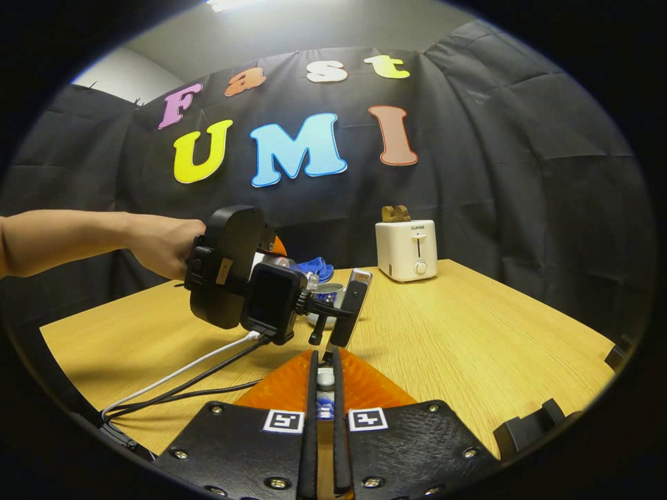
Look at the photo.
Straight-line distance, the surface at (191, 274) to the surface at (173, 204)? 85.0 centimeters
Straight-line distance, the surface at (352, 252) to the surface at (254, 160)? 52.8 centimeters
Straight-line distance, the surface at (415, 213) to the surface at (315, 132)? 49.8 centimeters
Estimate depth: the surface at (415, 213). 74.2 centimeters
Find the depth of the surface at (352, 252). 75.5 centimeters
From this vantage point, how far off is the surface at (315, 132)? 72.2 centimeters
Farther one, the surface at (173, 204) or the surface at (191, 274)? the surface at (173, 204)
